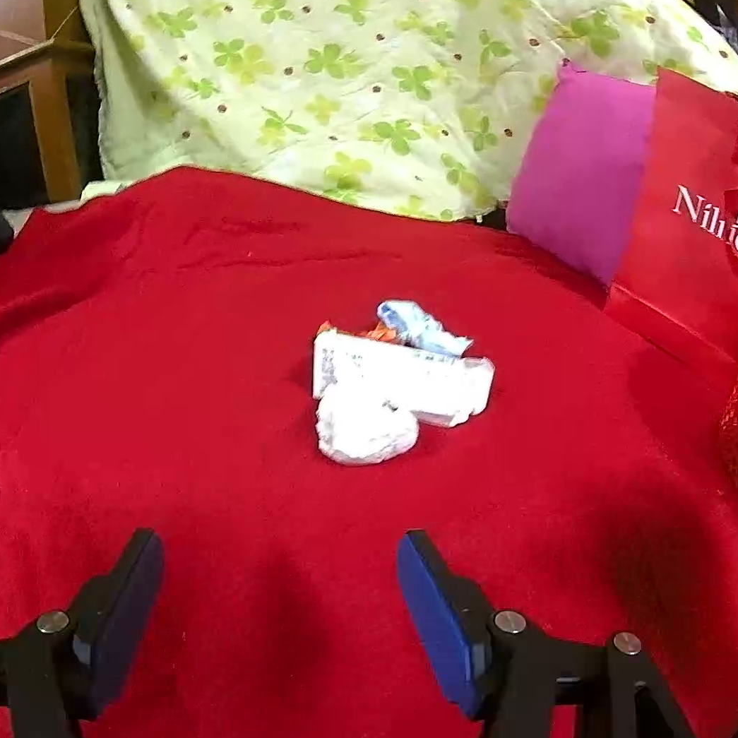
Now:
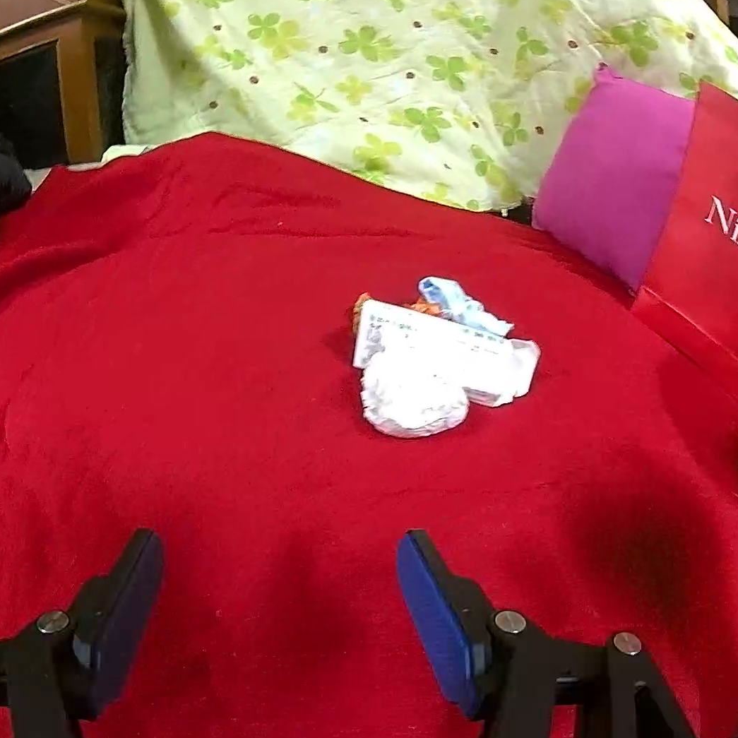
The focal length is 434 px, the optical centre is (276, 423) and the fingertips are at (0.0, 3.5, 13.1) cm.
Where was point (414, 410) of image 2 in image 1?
[362, 440]
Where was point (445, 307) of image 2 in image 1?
[403, 330]
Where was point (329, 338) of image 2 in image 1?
[295, 368]
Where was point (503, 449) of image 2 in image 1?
[461, 467]
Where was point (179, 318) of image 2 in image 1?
[153, 359]
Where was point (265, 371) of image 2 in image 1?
[232, 406]
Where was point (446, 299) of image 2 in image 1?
[404, 321]
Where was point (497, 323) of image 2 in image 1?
[455, 341]
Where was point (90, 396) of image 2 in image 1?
[74, 438]
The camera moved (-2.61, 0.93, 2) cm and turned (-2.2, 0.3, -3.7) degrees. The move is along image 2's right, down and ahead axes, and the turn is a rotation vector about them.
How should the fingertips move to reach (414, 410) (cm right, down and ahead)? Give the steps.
Match in image 1: (362, 440)
Lens distortion: small
With the camera's turn undone = (362, 440) rotated by (2.2, -0.3, 3.7) degrees = (359, 429)
Disparity in x = 359 − 414 = -55 px
Pixels from centre = 359 − 276 = 83 px
Depth = (focal length × move right − pixels from centre × move ahead) ÷ disparity = (434 × (-2.61) − 83 × 2) ÷ (-55) = (-1132.74 − 166) ÷ (-55) = -1298.74 ÷ (-55) = 23.6 cm
Right of the camera ≈ 7.8 cm
Down from the camera ≈ -0.7 cm
From the fingertips = (right, down, depth) − fingertips = (7.8, -0.7, 23.6) − (0.0, 3.5, 13.1) = (7.8, -4.2, 10.5) cm
Would the fingertips close on that exact spot? no
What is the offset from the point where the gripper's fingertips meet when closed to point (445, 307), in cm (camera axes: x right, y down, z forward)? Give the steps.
Match in image 1: (403, 330)
Lens distortion: too large to triangulate
Depth ≈ 32.1 cm
Right of the camera ≈ 13.6 cm
Down from the camera ≈ -9.3 cm
From the fingertips = (right, down, depth) − fingertips = (13.6, -9.3, 32.1) − (0.0, 3.5, 13.1) = (13.6, -12.8, 19.0) cm
Would the fingertips close on that exact spot? no
